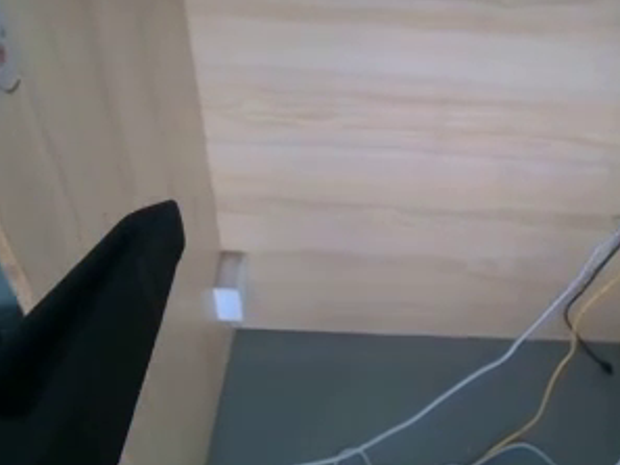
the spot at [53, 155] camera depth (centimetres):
54.7
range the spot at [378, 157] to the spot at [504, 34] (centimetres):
24.9
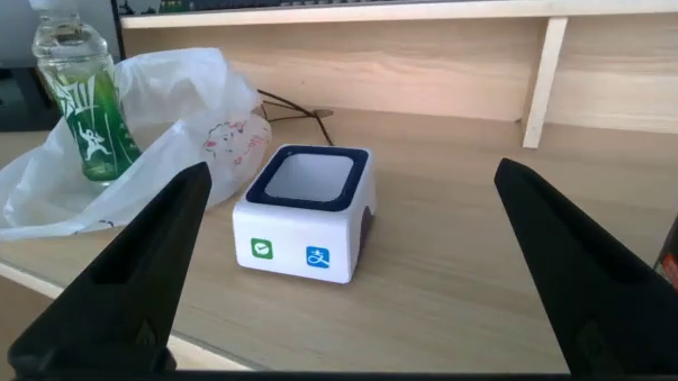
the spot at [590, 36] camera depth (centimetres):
48.8
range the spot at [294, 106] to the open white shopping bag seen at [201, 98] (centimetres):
18.6
